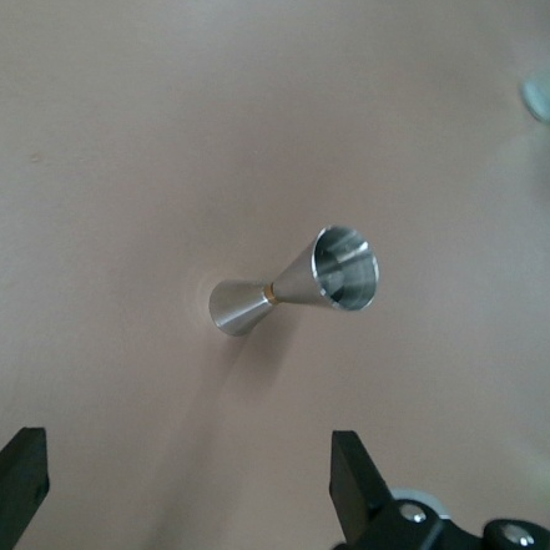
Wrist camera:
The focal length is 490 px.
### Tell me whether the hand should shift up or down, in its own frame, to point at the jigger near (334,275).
up

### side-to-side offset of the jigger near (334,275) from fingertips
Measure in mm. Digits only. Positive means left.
-76

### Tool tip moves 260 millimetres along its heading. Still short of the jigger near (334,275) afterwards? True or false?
false

